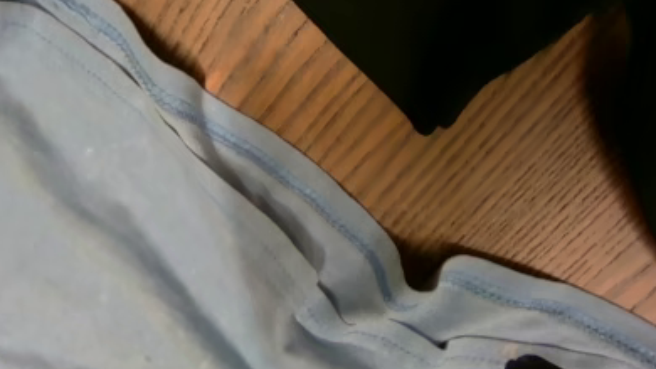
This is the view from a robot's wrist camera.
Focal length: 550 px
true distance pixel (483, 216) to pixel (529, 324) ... 48 mm
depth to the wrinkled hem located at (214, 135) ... 206 mm
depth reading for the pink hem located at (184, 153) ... not in the image
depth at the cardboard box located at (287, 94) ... not in view
